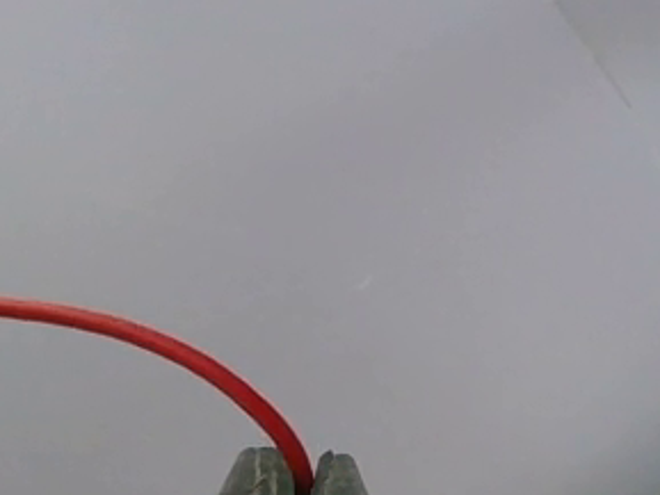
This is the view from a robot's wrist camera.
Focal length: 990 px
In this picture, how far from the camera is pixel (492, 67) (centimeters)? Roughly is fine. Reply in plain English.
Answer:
Seen from the camera, pixel (492, 67) lies at a depth of 76cm.
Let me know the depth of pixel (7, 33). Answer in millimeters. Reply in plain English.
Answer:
The estimated depth of pixel (7, 33) from the camera is 711mm.
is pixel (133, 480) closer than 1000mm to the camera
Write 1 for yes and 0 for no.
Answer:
1
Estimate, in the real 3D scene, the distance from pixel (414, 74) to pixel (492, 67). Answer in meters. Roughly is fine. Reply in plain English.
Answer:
The distance separating pixel (414, 74) and pixel (492, 67) is roughly 0.06m.
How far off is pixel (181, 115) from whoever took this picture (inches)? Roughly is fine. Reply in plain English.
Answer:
Pixel (181, 115) sits 29in from the camera.
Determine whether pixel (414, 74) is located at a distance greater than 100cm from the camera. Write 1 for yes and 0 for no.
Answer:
0
